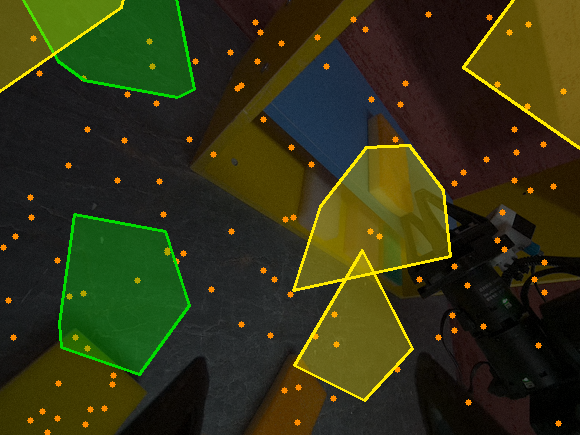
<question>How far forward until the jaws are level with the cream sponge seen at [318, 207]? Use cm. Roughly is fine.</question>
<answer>30</answer>
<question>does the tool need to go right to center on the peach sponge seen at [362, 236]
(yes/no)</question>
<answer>Yes.</answer>
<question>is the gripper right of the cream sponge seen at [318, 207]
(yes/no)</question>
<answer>No.</answer>
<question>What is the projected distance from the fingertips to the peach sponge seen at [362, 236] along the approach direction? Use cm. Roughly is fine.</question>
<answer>34</answer>
